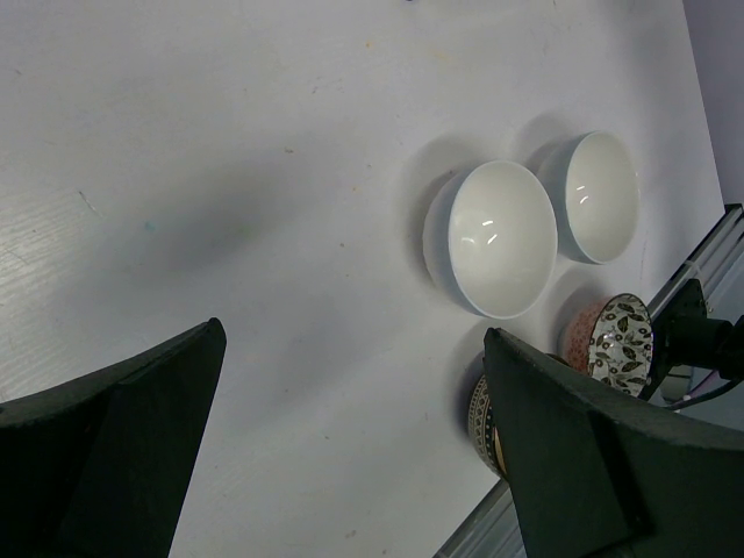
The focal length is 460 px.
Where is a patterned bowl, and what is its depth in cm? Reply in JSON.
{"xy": [608, 340], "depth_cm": 49.5}
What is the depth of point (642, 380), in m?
0.471
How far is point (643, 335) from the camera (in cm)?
47.5
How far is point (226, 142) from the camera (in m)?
0.286
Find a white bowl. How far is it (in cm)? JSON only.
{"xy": [489, 227], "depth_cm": 38.8}
